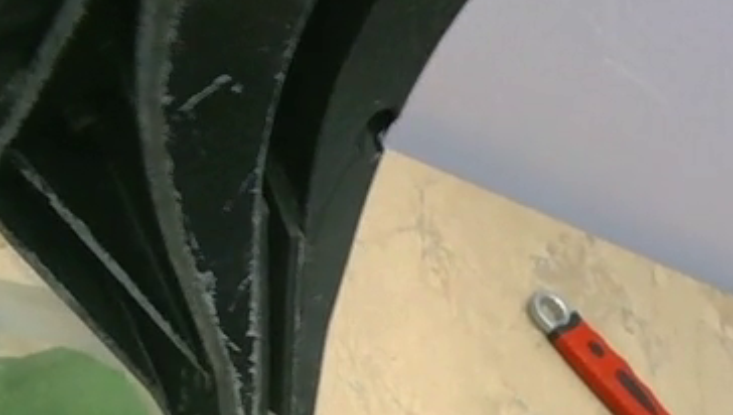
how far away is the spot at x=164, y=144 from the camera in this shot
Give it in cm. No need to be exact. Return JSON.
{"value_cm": 11}
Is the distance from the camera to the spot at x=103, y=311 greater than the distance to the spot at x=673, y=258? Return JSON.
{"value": false}
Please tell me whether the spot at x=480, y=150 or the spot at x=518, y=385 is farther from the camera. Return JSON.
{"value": "spot at x=480, y=150"}
